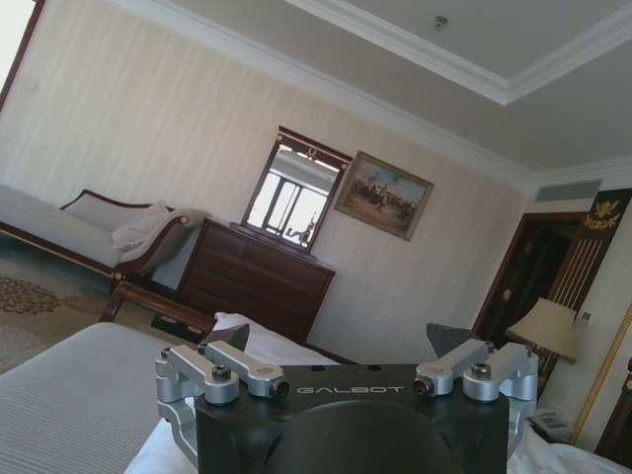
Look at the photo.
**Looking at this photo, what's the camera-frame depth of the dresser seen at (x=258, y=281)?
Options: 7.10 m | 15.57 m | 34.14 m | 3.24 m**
3.24 m

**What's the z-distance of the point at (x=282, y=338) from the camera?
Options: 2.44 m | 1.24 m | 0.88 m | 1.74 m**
1.74 m

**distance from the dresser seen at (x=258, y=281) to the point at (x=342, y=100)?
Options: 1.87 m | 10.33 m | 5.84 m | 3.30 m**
1.87 m

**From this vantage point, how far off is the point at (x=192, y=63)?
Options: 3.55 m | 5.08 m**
3.55 m

